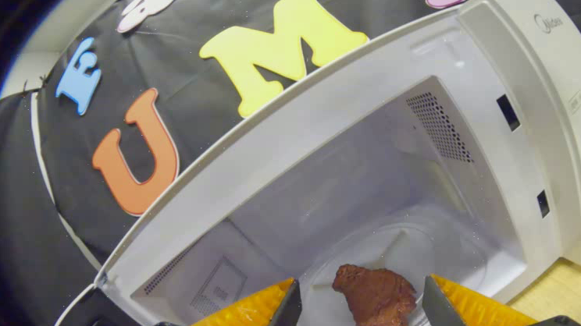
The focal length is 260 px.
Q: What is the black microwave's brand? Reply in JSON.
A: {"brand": "Midea", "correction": "The microwave is white, not black."}
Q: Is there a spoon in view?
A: No, there is no spoon in view.
Q: What is the distance between the camera and the microwave oven at pixel (x=550, y=124) in mm? Return JSON.
A: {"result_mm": 81}
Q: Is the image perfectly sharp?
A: No, the image looks somewhat soft and grainy.
Q: Compared to point (x=314, y=299), how much farther from the lens is point (x=176, y=144) in mm? Return JSON.
A: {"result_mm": 327}
Q: If I'm looking through this camera, how far away is point (x=199, y=120) in mm? Return JSON.
A: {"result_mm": 587}
Q: How far back from the lens is point (x=335, y=41) in mm? Return JSON.
A: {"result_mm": 535}
